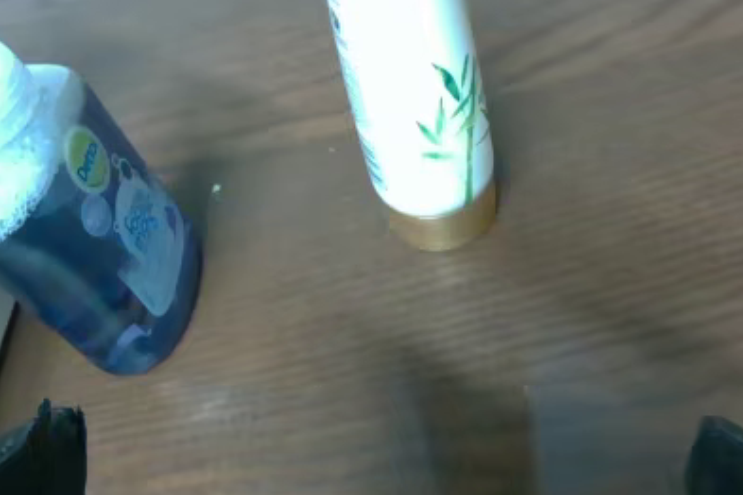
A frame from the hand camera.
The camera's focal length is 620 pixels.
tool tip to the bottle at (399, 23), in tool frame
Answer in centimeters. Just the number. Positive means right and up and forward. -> [+0.4, +5.5, +11.0]
